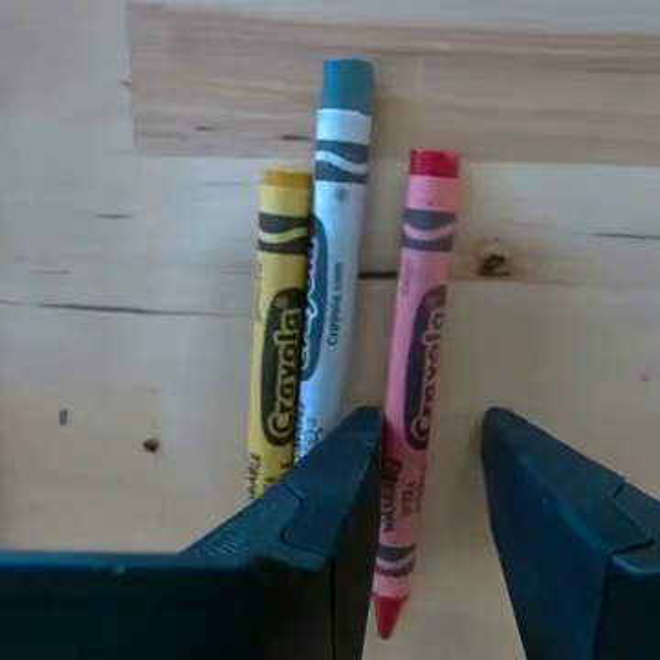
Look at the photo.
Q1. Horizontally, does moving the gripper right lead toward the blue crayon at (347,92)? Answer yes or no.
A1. No

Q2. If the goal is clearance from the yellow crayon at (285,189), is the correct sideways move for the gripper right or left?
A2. right

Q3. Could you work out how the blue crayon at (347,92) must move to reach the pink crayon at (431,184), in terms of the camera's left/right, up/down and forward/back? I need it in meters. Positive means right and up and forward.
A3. [+0.013, -0.014, +0.002]

